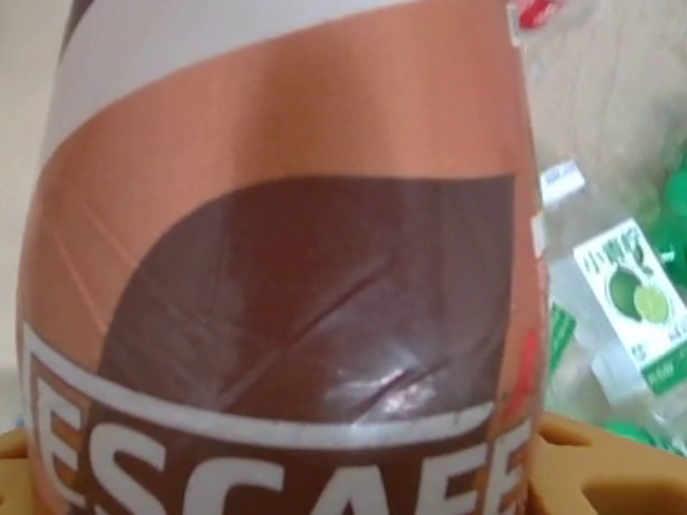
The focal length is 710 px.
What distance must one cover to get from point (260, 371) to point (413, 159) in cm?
2.1

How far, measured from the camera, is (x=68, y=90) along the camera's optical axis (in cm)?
6.3

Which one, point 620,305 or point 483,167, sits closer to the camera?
point 483,167

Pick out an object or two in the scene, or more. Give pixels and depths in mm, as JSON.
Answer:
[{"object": "coffee bottle", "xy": [285, 205], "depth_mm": 56}]

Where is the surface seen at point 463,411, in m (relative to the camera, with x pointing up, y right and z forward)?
(-0.012, 0.009, 0.060)

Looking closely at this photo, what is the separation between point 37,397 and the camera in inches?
2.53

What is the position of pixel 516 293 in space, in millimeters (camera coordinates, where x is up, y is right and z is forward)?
(-3, 15, 63)

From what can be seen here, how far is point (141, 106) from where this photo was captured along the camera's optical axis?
5.8 centimetres

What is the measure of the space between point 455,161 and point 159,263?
26 mm

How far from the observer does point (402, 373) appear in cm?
5.7

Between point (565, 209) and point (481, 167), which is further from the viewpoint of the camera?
point (565, 209)

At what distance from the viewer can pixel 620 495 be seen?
0.077m

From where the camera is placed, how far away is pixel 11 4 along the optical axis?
1.324ft

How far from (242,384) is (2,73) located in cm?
40.4

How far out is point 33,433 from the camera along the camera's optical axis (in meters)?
0.066

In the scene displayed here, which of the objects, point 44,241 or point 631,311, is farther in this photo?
point 631,311

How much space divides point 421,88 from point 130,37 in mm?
25

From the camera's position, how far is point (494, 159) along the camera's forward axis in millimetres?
62
